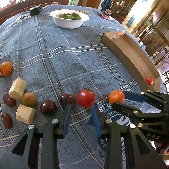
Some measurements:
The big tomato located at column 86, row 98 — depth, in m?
roughly 0.134 metres

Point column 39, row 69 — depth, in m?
roughly 0.154 metres

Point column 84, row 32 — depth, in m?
roughly 0.258 metres

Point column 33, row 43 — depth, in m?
roughly 0.175 metres

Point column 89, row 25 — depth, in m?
roughly 0.301 metres

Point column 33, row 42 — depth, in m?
roughly 0.176 metres

